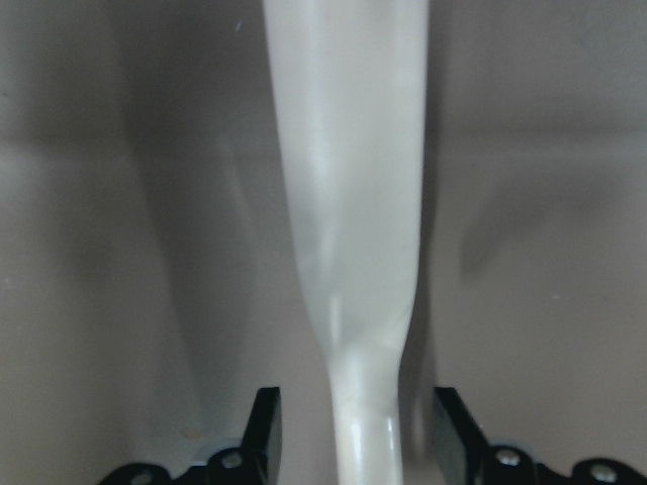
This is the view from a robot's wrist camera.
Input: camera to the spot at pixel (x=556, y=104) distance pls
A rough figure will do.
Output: ~174 mm
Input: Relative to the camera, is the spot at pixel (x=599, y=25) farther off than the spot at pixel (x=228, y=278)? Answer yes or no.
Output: no
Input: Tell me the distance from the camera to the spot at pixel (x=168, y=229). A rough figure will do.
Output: ~190 mm
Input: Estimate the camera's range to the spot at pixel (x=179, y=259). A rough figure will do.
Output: ~196 mm
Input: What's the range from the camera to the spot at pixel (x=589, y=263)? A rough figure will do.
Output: ~207 mm
